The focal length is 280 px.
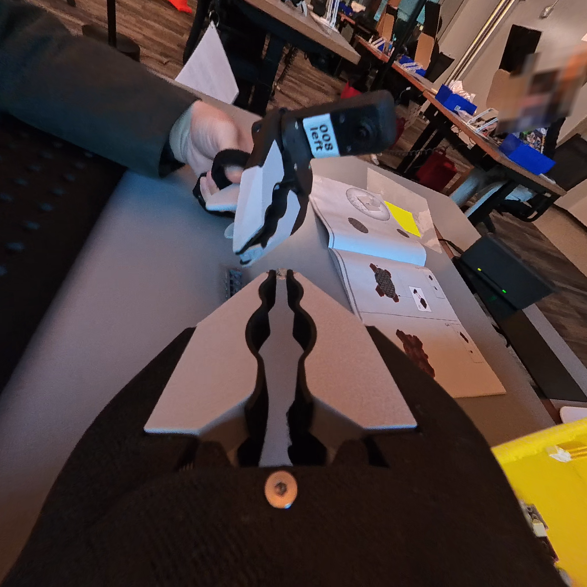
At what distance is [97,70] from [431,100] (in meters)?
2.87

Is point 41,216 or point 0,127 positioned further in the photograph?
point 0,127

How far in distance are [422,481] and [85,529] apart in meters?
0.06

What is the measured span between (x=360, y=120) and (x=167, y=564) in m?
0.28

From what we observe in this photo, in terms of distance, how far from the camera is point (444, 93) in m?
2.30

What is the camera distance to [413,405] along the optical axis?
0.228 feet

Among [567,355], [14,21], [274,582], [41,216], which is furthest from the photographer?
[567,355]

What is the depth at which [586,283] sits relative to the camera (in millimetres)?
3456

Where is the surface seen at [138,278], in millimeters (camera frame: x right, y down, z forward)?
(-125, -12, 219)

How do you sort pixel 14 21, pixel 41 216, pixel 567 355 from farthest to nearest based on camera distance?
1. pixel 567 355
2. pixel 14 21
3. pixel 41 216

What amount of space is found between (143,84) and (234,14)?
5.119 ft

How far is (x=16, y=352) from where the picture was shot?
0.15 metres

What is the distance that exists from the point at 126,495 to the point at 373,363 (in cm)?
6.5

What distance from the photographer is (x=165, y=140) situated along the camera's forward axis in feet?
0.88

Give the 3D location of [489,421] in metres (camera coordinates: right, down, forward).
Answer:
(0.195, 0.128, 0.281)

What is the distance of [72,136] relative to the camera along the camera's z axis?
247 millimetres

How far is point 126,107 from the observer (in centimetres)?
24.8

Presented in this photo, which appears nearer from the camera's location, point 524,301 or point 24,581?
point 24,581

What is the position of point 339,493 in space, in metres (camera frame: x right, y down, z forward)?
(0.008, 0.036, 0.049)

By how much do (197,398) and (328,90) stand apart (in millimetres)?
5317

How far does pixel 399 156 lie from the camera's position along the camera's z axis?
357.4 cm

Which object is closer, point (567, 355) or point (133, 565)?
point (133, 565)

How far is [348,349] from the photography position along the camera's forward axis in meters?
0.09
